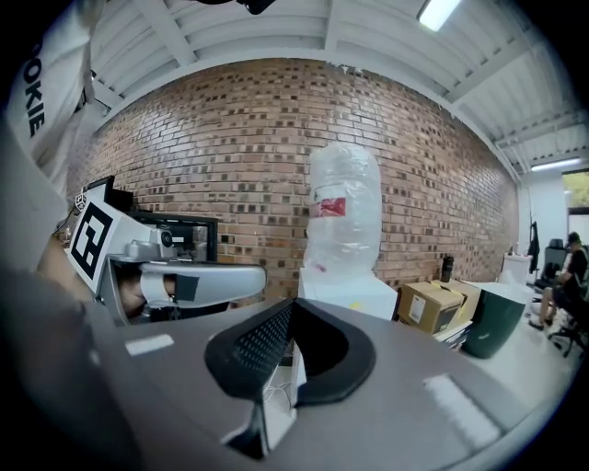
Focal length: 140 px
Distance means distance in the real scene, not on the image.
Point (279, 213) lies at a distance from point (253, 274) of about 0.655 m.
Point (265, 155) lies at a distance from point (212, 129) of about 0.447 m.
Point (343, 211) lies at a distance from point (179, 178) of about 0.994 m.
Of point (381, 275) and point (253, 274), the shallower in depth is point (253, 274).
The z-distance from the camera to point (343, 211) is 0.380 m.
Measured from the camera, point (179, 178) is 0.723 m away.
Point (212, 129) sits 0.712 m from the camera.
